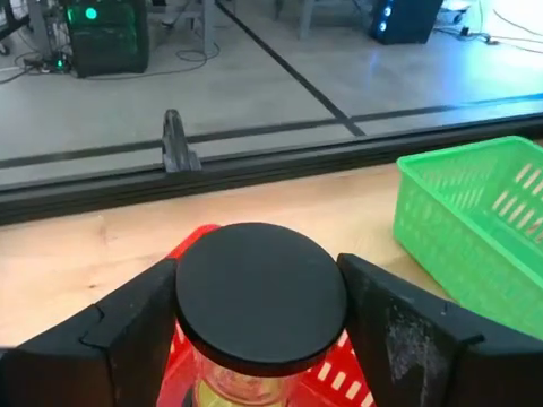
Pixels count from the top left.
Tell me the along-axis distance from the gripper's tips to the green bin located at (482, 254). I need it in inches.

2.9

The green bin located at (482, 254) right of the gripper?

yes

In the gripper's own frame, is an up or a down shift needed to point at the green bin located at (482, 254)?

down

